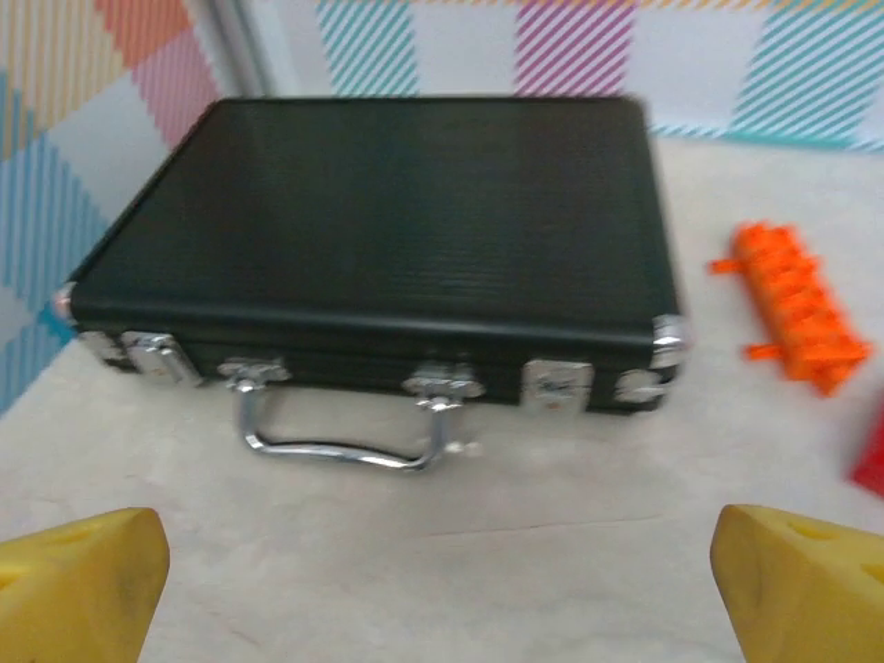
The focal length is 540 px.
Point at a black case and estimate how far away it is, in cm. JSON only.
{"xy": [354, 242], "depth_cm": 26.5}
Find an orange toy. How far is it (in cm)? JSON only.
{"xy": [818, 348], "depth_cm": 25.9}
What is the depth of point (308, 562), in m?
0.233
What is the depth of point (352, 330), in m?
0.236
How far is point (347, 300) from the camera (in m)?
0.241
